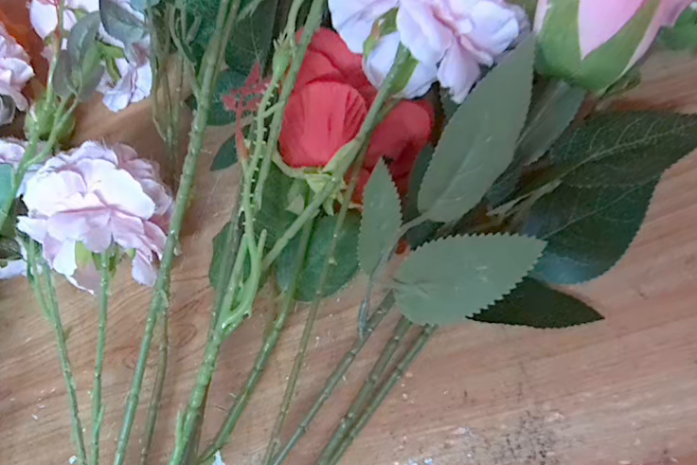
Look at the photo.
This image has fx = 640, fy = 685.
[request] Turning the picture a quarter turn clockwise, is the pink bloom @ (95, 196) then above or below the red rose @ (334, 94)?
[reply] Above.
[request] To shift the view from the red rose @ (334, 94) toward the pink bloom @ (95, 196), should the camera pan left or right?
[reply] Left.
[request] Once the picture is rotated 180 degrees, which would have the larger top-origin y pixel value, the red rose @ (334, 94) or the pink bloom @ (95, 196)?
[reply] The red rose.
